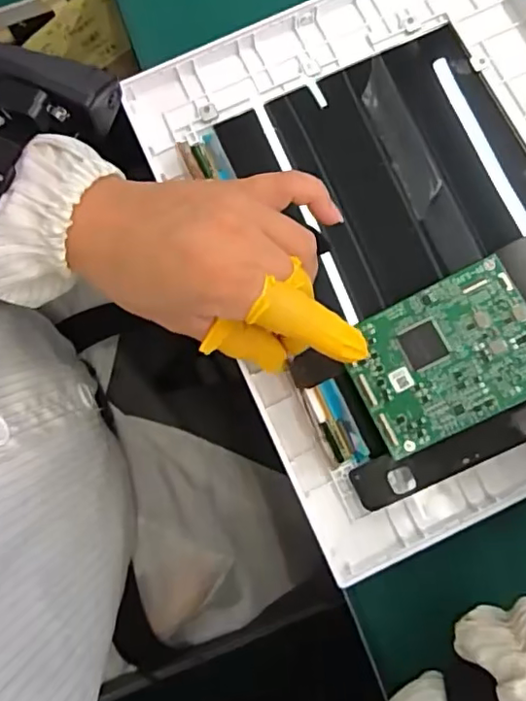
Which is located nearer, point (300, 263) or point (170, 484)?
point (300, 263)

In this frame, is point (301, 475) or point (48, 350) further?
point (48, 350)

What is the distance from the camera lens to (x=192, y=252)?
0.248 m

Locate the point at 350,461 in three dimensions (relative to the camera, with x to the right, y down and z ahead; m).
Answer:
(0.046, 0.055, 0.320)

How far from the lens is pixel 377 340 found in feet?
0.997

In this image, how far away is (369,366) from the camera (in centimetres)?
30.4

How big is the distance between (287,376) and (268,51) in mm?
203

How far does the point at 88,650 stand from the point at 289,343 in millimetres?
173

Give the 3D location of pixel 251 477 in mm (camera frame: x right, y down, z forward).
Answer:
(-10, 102, 519)

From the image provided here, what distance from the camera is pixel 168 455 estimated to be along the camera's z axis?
1.632 ft

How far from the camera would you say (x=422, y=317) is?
0.298 metres

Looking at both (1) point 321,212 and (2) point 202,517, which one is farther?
(2) point 202,517

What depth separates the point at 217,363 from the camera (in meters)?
0.609

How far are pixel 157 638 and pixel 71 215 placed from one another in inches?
14.88

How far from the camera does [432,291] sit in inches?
11.67

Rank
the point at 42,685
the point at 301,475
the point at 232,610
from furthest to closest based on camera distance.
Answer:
1. the point at 232,610
2. the point at 301,475
3. the point at 42,685

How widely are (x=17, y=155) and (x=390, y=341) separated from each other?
0.209m

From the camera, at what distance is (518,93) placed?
0.330 metres

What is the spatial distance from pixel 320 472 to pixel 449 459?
0.067m

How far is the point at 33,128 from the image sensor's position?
0.272m

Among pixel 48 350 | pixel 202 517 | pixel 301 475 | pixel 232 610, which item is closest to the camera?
pixel 301 475

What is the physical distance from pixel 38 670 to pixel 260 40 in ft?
1.141

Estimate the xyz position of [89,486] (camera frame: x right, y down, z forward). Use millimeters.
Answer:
(-101, 75, 352)
